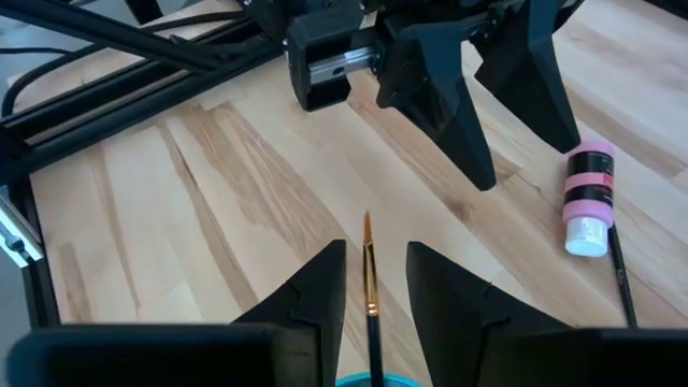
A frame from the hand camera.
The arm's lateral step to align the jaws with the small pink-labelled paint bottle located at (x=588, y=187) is 18.3 centimeters to the right.
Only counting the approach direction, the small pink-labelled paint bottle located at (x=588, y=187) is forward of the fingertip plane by 16.5 centimeters.
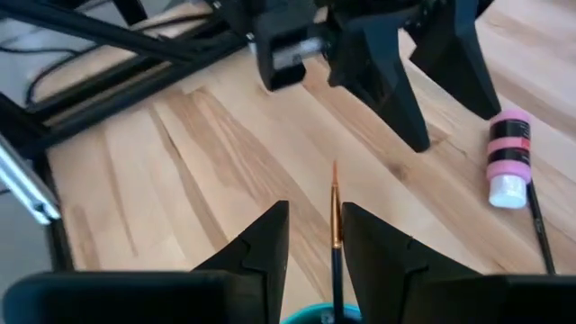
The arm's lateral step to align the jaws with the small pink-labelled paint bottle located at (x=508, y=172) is 18.9 centimeters to the right.
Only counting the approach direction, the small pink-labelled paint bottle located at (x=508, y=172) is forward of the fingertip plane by 14.8 centimeters.
